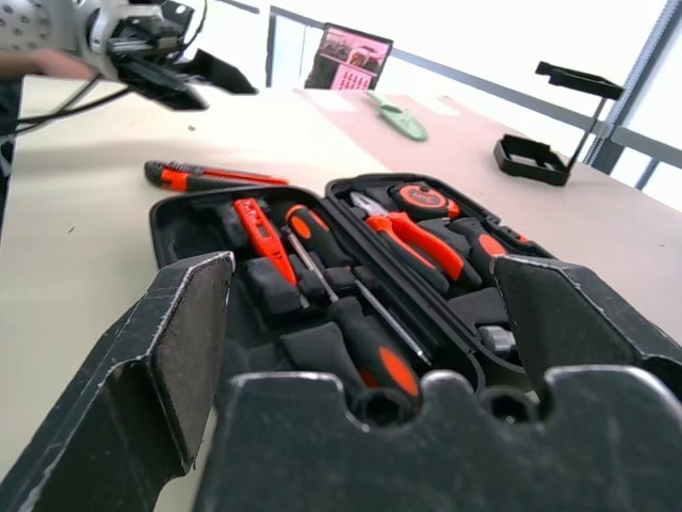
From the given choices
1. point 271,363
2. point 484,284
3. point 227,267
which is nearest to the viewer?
point 227,267

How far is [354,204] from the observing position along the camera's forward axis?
0.390m

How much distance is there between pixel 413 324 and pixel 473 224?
0.486 ft

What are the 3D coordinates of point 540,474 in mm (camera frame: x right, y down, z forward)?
(19, 21, 40)

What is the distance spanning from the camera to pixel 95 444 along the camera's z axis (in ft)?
0.175

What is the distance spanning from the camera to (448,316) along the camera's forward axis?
10.32 inches

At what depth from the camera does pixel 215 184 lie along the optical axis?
1.271 ft

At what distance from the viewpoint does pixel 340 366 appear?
226 mm

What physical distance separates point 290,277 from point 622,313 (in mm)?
230

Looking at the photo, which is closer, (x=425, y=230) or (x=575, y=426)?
(x=575, y=426)

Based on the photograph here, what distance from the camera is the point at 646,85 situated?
772 millimetres

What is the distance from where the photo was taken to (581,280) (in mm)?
72

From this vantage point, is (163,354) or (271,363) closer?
(163,354)

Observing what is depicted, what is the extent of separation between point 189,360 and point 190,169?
35.4 cm

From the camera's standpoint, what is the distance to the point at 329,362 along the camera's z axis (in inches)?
9.01

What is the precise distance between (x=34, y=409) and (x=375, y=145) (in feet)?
1.676

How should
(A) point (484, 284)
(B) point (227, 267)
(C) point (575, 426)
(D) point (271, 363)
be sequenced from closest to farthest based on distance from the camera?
(C) point (575, 426) < (B) point (227, 267) < (D) point (271, 363) < (A) point (484, 284)

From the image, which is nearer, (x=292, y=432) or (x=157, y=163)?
(x=292, y=432)

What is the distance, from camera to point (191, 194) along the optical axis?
332 millimetres

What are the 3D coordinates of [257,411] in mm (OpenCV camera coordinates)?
(-9, 18, 48)

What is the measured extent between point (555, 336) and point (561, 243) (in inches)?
17.04

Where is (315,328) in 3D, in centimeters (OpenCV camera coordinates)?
(-1.2, 4.4, 24.5)

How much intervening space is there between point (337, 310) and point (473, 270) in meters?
0.119
